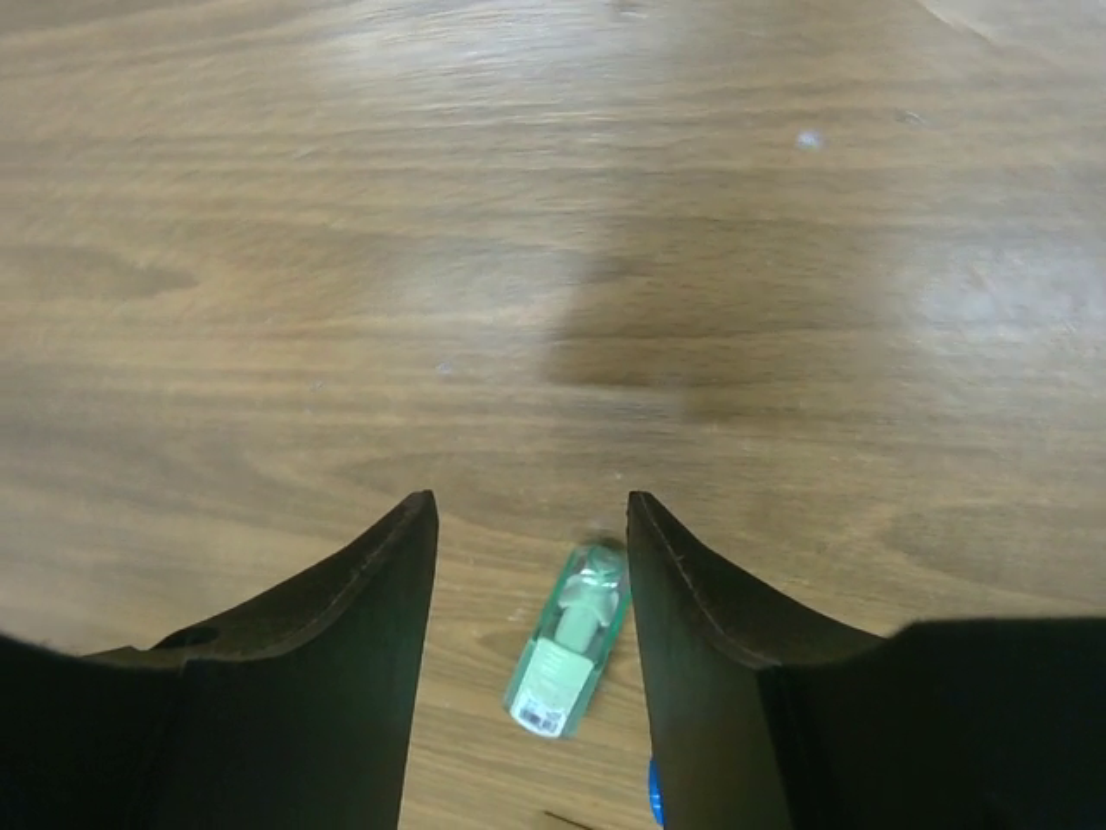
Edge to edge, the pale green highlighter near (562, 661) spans two centimetres.
